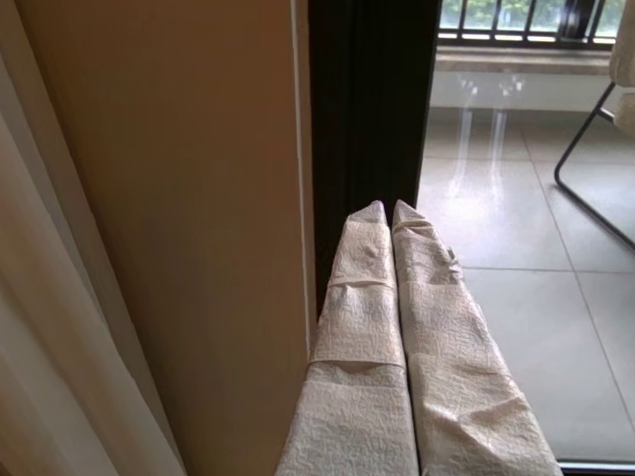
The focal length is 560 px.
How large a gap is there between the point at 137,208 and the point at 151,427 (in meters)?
0.235

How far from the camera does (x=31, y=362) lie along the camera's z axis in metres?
0.454

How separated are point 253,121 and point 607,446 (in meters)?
1.161

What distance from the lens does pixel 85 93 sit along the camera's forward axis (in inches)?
17.27

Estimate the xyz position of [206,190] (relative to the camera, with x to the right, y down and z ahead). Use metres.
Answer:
(-0.095, -0.039, 0.494)

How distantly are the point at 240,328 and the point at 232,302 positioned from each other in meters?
0.041

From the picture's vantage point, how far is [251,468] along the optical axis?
82.6 cm

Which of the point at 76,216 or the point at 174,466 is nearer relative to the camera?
the point at 76,216

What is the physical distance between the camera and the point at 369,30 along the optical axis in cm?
54.1

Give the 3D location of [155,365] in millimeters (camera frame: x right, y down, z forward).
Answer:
(-187, 151, 659)

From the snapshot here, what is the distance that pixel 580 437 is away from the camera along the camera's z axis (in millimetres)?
1196

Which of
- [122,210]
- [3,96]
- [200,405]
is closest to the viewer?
[3,96]

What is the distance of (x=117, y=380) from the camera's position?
51.1cm

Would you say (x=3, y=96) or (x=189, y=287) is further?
(x=189, y=287)

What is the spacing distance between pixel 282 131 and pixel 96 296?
0.719 feet

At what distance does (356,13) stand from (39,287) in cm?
35.2

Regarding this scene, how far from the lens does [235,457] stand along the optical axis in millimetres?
801

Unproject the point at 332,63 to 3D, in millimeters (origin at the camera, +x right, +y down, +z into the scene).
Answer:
(13, -152, 503)

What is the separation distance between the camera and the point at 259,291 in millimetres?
573

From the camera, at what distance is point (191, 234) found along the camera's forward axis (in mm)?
527

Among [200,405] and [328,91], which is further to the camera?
[200,405]

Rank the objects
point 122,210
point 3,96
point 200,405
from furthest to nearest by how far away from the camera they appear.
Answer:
point 200,405 > point 122,210 > point 3,96

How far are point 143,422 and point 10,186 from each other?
293 mm
